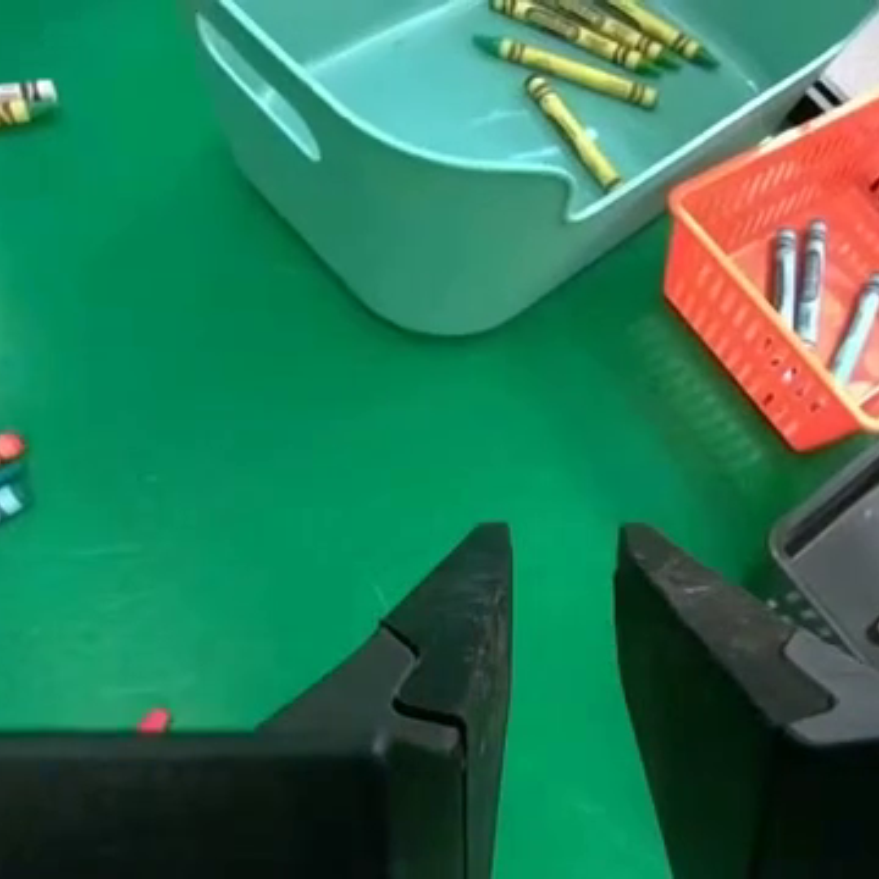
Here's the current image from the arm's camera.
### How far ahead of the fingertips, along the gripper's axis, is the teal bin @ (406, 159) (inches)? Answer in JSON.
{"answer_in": 4.6}

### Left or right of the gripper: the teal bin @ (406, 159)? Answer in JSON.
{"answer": "left"}

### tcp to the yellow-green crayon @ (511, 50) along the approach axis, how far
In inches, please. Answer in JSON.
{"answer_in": 12.6}

